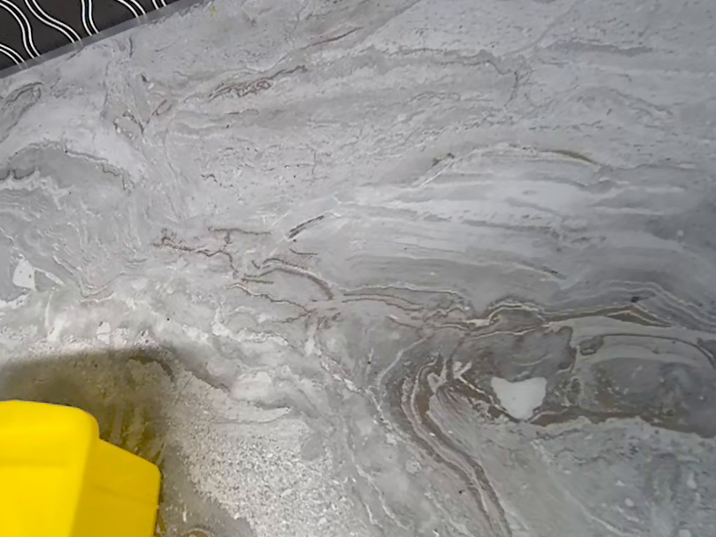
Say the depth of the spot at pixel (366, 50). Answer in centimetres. 40cm
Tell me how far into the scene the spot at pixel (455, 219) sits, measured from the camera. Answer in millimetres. 322mm
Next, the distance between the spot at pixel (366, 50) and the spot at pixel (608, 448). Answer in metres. 0.26m
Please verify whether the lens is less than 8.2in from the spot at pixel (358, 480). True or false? false
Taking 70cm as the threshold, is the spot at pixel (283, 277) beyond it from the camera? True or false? false
